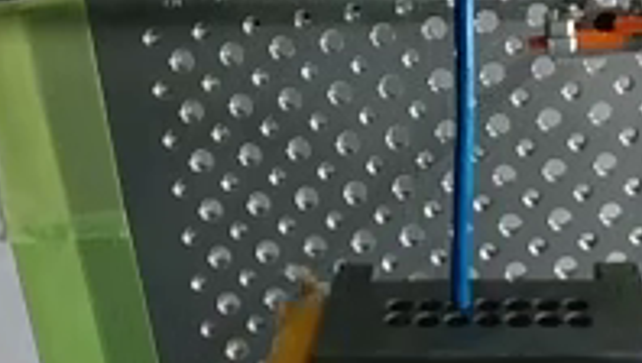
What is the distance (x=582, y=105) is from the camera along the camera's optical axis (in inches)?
14.35

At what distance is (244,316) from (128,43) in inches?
4.66

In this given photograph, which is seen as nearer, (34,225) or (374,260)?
(374,260)

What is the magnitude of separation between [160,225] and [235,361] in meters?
0.065

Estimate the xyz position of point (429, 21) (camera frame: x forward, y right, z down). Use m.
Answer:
(0.372, 0.041, -0.061)

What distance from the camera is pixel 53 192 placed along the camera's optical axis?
420 mm

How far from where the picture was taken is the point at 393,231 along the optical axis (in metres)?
0.392

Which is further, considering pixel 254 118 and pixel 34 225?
pixel 34 225

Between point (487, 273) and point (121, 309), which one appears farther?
point (121, 309)

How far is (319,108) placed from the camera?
0.388 m

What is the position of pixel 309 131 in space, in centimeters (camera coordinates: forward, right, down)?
(39.1, -0.4, -2.0)

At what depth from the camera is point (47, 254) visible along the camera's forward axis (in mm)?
426

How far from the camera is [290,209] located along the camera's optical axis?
0.399 m

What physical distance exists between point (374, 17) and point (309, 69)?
3.3 centimetres

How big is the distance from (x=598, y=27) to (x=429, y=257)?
0.617 feet

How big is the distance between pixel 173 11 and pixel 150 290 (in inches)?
4.52

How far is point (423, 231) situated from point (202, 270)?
0.093m

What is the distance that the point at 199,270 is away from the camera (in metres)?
0.413

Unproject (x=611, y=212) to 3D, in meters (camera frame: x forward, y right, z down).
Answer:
(0.374, 0.114, 0.012)

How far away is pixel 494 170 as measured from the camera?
0.378 meters

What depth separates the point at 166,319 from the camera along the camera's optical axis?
421 millimetres
